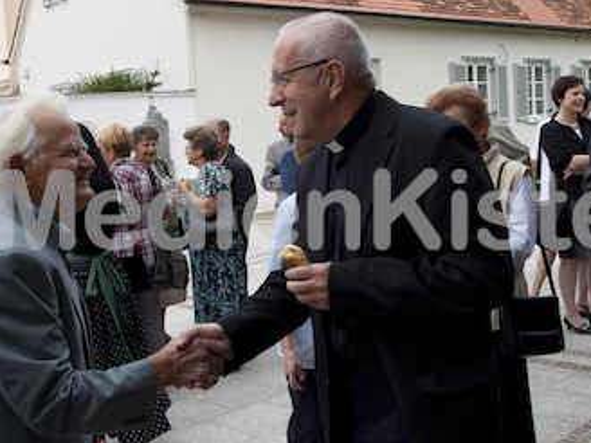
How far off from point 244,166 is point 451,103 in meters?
3.33

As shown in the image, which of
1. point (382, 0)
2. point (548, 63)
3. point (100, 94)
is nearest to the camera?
point (100, 94)

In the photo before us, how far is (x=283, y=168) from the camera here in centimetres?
540

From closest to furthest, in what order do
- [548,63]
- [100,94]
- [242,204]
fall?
1. [242,204]
2. [100,94]
3. [548,63]

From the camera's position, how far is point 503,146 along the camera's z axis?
6.26 meters

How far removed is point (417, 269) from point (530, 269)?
872 centimetres

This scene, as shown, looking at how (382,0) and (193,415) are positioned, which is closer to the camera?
(193,415)

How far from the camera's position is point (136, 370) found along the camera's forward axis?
6.98 feet

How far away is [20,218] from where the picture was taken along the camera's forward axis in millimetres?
2111

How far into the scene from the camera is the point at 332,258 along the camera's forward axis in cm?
233

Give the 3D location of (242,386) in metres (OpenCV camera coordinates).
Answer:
(-0.41, 1.26, 6.20)

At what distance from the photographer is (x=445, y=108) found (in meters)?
3.75

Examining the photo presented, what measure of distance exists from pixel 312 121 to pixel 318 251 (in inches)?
14.8

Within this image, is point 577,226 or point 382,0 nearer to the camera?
point 577,226

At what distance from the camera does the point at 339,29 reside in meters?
2.29

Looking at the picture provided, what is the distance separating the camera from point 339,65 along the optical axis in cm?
228

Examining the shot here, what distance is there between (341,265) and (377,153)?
33 centimetres

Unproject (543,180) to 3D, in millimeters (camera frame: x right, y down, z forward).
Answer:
(2214, -365, 7421)

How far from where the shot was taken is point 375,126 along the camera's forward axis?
2273 millimetres

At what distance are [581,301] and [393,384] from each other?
601 centimetres

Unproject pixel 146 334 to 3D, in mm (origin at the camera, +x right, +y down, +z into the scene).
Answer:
(-1017, 770, 5522)

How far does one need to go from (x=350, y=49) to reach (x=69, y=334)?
3.62 feet

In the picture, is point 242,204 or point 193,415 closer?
point 193,415
